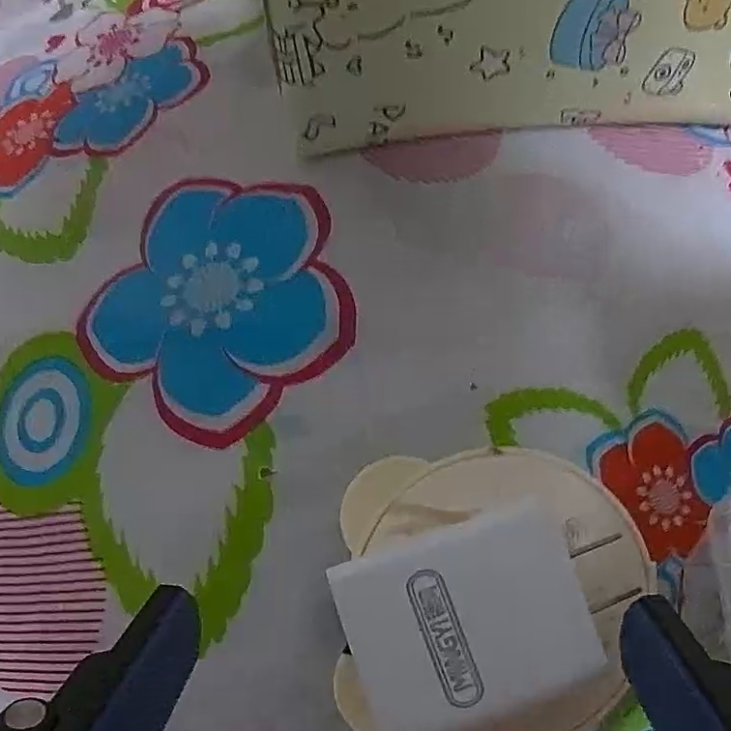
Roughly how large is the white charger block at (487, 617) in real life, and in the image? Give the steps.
Physical size ≈ 4.5 cm
Edges: (355, 662), (582, 586)
Apparent size = √((582 − 355)² + (662 − 586)²) = 239 px
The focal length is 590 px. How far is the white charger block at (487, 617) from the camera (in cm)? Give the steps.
Distance = focal length × physical size / apparent size = 590 × 4.5 / 239 = 11.1 cm
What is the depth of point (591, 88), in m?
0.171
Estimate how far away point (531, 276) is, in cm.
17.1
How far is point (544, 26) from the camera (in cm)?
14.4
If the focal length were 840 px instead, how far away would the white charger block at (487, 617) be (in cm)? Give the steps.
Distance = focal length × physical size / apparent size = 840 × 4.5 / 239 = 15.8 cm
